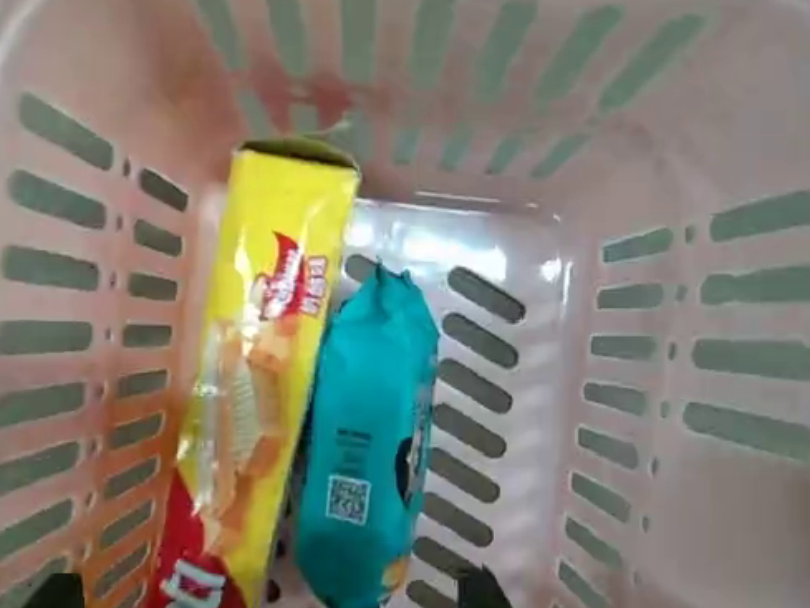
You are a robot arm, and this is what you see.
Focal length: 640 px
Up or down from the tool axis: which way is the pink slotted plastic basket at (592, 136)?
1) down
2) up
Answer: 2
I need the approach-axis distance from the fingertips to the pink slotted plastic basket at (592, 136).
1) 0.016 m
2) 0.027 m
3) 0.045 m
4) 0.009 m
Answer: 3
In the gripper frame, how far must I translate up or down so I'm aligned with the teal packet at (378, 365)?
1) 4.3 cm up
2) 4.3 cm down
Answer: 1
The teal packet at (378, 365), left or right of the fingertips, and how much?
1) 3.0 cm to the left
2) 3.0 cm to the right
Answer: 2
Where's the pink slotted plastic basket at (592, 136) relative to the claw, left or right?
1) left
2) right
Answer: 2
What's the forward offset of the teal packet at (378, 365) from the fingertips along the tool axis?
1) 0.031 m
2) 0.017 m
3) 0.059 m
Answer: 3
